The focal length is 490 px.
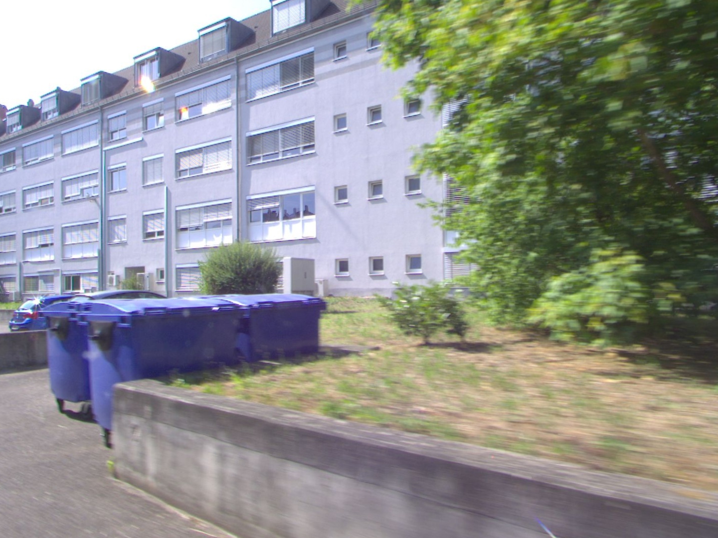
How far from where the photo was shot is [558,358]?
491 cm

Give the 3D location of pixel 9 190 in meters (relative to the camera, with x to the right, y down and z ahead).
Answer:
(-26.81, -5.80, 36.47)

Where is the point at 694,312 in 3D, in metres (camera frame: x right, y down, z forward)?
(2.78, 0.35, 4.19)

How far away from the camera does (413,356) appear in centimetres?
500

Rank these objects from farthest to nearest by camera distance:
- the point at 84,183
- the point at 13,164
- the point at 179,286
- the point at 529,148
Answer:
1. the point at 13,164
2. the point at 84,183
3. the point at 179,286
4. the point at 529,148

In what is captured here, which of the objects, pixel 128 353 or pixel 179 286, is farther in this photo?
pixel 179 286

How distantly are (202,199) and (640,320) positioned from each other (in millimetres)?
24649

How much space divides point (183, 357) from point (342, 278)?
17.1 m

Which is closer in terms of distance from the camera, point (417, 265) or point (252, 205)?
point (417, 265)

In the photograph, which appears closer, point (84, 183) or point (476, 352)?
point (476, 352)

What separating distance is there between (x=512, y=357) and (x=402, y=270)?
14960mm

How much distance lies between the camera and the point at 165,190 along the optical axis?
27.4 m

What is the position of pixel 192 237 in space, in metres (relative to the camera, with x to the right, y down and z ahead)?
(-9.10, -1.62, 26.39)

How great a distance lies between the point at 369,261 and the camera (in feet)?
68.0

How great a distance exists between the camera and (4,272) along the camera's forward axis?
120 feet

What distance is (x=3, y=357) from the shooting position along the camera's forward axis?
8.95 meters

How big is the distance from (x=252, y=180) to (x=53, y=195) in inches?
732

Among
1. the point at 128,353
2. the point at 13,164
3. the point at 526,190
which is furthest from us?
the point at 13,164

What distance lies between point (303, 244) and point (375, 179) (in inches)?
176

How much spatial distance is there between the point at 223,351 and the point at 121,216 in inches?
1112

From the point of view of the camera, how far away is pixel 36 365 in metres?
9.14

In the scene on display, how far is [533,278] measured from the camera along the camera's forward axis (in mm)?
5917

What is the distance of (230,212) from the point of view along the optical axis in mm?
24879
